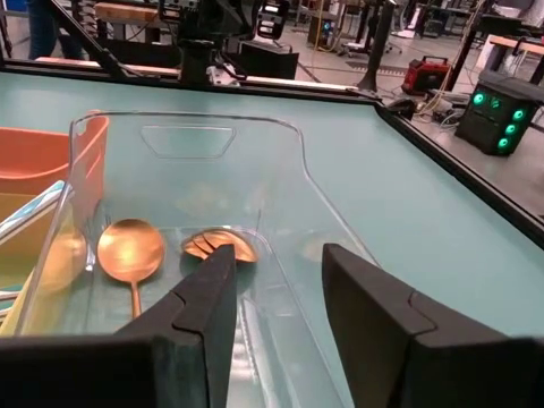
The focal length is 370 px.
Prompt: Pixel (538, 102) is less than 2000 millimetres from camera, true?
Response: No.

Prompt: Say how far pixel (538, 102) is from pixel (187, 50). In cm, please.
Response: 363.9 centimetres.

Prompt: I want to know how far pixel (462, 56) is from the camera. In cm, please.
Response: 448.4 centimetres.

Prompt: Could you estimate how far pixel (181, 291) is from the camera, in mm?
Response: 73 millimetres.

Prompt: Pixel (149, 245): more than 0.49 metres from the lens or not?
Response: No.

